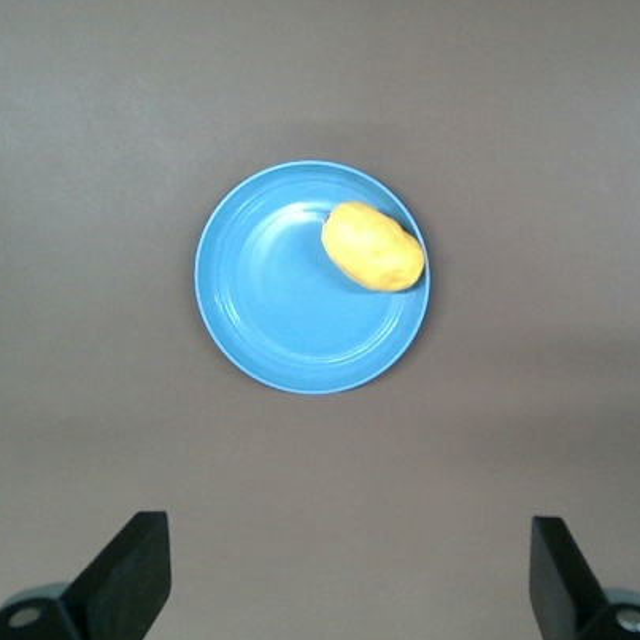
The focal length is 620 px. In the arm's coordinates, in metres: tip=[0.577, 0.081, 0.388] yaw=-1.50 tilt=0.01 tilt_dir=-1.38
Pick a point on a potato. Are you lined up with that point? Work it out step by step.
Potato: at (375, 245)
Spot straight below the gripper: (376, 322)
Gap right in the image ≈ 0.001 m
Gap up in the image ≈ 0.069 m
Image right, in the arm's axes = (cos(yaw), sin(yaw)) = (cos(-1.50), sin(-1.50)) = (0.071, -0.997)
Image up, in the arm's axes = (-sin(yaw), cos(yaw)) = (0.997, 0.071)
Move = gap right * image right + gap up * image up = 0.001 * (0.071, -0.997) + 0.069 * (0.997, 0.071) = (0.069, 0.004) m
New position = tip + move = (0.577, 0.081) + (0.069, 0.004) = (0.646, 0.085) m
Length of the move = sqrt(0.069^2 + 0.004^2) = 0.069 m
Lined up (within 0.02 m)? 0.069 >= 0.02, so no
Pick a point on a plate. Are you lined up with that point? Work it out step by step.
Plate: at (280, 310)
Spot straight below the gripper: (376, 322)
Gap right in the image ≈ -0.084 m
Gap up in the image ≈ 0.012 m
Image right, in the arm's axes = (cos(yaw), sin(yaw)) = (cos(-1.50), sin(-1.50)) = (0.071, -0.997)
Image up, in the arm's axes = (-sin(yaw), cos(yaw)) = (0.997, 0.071)
Move = gap right * image right + gap up * image up = -0.084 * (0.071, -0.997) + 0.012 * (0.997, 0.071) = (0.006, 0.085) m
New position = tip + move = (0.577, 0.081) + (0.006, 0.085) = (0.583, 0.166) m
Length of the move = sqrt(0.006^2 + 0.085^2) = 0.085 m
Lined up (within 0.02 m)? 0.085 >= 0.02, so no
